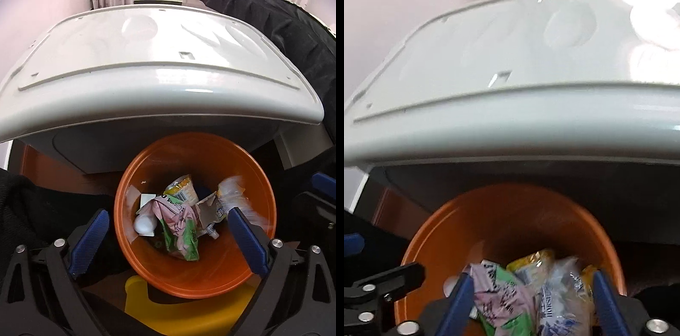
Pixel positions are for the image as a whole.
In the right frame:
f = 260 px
- Please determine how far apart the white plastic table located at <574, 88> and the surface at <443, 130> are.
- 0.12 m
- Compute the depth of the white plastic table located at <574, 88> in camera coordinates.
- 0.22 m
- Tell me the distance between the camera and the orange bin located at <489, 215>.
- 0.32 m
- What's the depth of the surface at <412, 204> in this frame?
- 0.74 m
- depth of the surface at <442, 239>
- 0.31 m
- The orange bin located at <489, 215> and the surface at <442, 239>: distance?
- 0.07 m
- which is deeper the surface at <637, 233> or the surface at <672, 161>
- the surface at <637, 233>
